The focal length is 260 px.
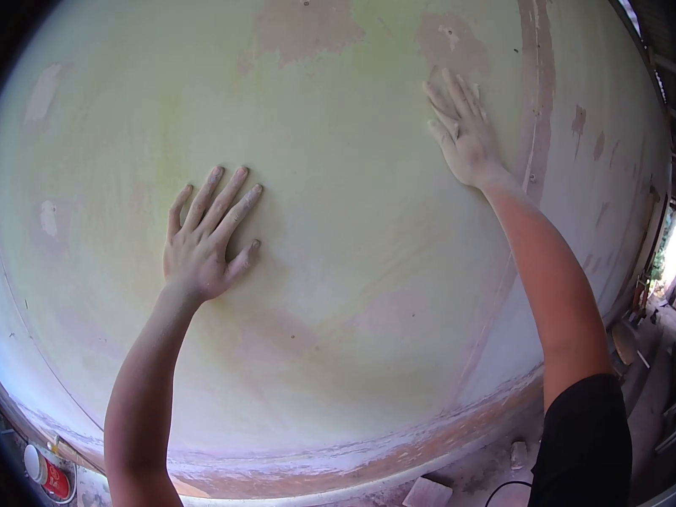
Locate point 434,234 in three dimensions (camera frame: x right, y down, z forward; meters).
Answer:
(0.155, -0.032, 0.401)

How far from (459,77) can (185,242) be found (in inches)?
17.37

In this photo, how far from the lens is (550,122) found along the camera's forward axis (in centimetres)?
36.6

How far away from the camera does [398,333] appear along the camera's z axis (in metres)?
0.48

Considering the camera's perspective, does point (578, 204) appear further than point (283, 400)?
Yes

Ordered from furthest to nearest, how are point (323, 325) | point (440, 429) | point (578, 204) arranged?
point (440, 429) → point (578, 204) → point (323, 325)

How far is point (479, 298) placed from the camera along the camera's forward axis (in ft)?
1.66

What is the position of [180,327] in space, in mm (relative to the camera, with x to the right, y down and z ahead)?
(-200, 89, 273)

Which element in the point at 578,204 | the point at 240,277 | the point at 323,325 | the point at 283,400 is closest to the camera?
the point at 240,277

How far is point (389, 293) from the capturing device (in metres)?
0.43

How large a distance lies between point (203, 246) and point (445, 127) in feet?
1.17

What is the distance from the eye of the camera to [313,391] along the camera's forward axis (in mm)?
496

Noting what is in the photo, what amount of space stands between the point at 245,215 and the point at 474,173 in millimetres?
315

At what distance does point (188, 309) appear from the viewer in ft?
0.95

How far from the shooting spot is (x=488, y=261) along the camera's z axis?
463 millimetres

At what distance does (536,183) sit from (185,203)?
0.63 meters

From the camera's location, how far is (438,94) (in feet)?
0.97

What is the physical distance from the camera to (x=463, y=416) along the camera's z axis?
847mm

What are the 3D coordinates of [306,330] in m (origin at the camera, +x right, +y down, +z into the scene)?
(-0.055, 0.130, 0.423)

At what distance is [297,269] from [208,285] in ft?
0.43

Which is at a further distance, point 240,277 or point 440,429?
point 440,429

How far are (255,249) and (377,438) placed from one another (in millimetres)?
760

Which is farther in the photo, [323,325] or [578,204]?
[578,204]
